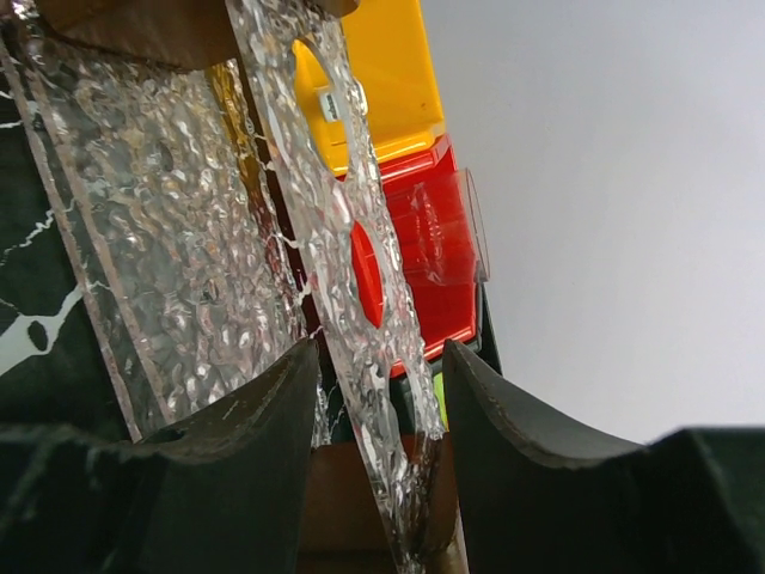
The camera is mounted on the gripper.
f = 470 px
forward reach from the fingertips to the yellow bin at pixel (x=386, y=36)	310 millimetres
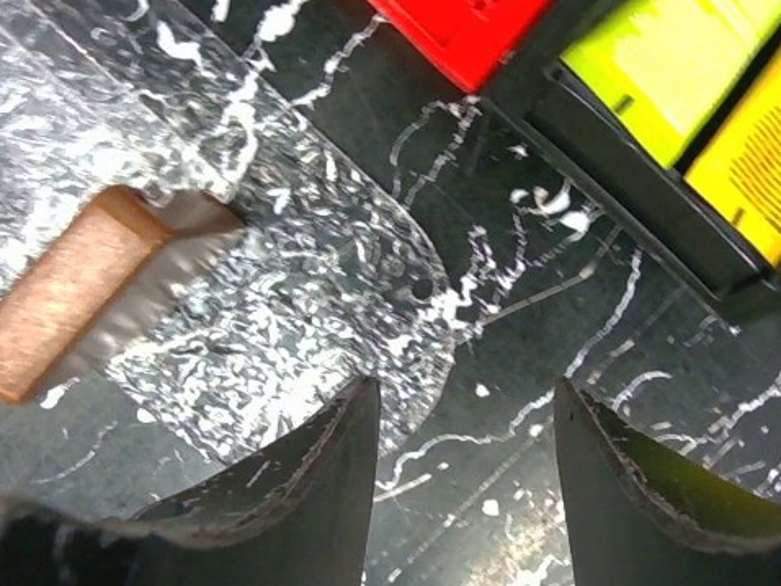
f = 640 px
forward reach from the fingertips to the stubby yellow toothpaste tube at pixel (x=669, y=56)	102 millimetres
